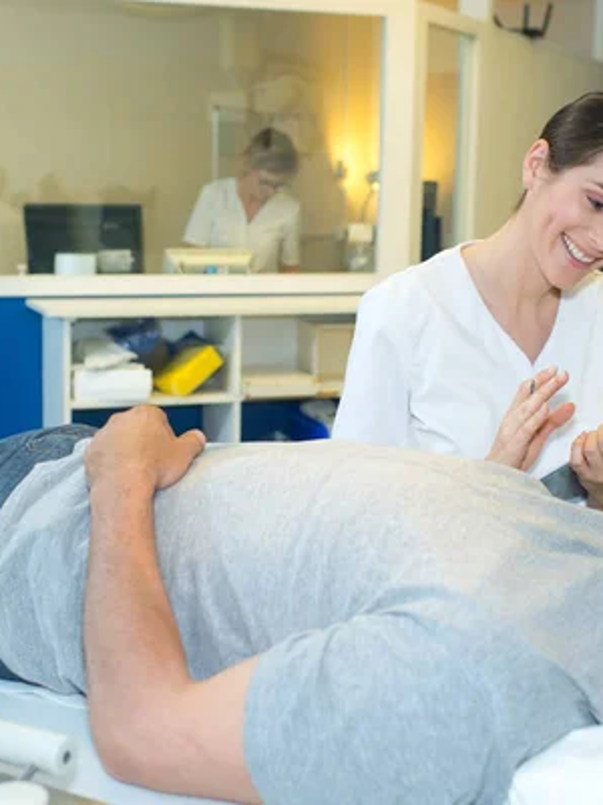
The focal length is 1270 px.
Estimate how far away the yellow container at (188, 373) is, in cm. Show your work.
Edges: (162, 394), (214, 345)
Physical span ≈ 21.2 cm
Apparent span = √((214 - 162)² + (394 - 345)²) = 71 px
Depth = focal length × physical span / apparent span = 1270 × 21.2 / 71 = 379.2 cm
